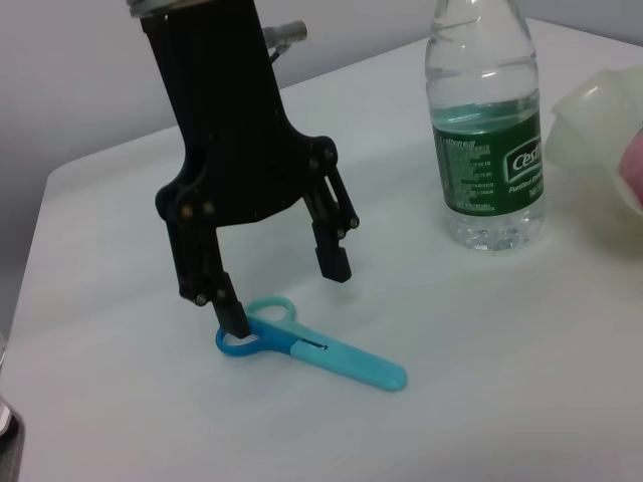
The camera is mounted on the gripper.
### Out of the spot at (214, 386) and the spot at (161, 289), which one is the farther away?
The spot at (161, 289)

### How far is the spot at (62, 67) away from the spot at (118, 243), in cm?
28.5 centimeters

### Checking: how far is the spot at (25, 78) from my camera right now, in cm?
67.3 centimeters

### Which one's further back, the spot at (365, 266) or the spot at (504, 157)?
The spot at (365, 266)

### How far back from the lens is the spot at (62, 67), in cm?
68.0 centimeters

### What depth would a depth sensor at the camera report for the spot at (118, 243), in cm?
50.9 centimeters

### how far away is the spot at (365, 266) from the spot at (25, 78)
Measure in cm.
49.1 centimeters

